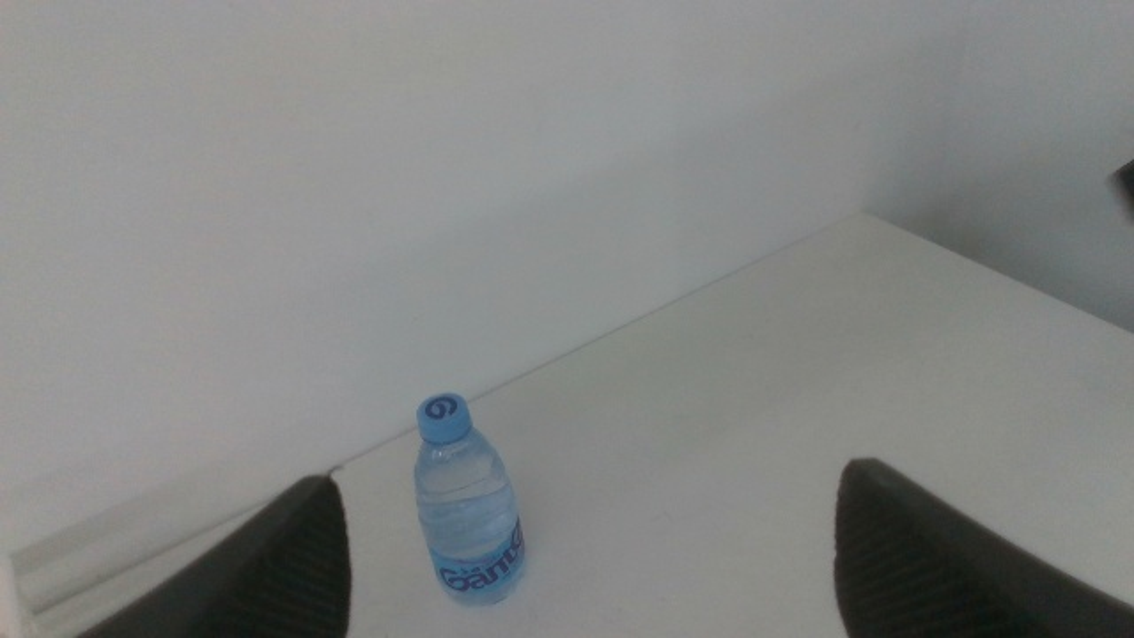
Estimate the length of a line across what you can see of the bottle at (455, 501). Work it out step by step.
Physical size ≈ 6.0 cm
Opposite edges: (419, 510), (510, 488)
Apparent size = √((510 - 419)² + (510 - 488)²) = 94 px
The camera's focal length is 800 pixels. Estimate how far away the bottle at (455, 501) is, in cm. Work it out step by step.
Depth = focal length · physical size / apparent size = 800 · 6.0 / 94 = 51.1 cm
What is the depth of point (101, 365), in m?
0.537
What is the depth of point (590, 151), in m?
0.665
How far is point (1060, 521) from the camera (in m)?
0.556
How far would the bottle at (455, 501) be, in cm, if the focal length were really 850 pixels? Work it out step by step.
Depth = focal length · physical size / apparent size = 850 · 6.0 / 94 = 54.3 cm
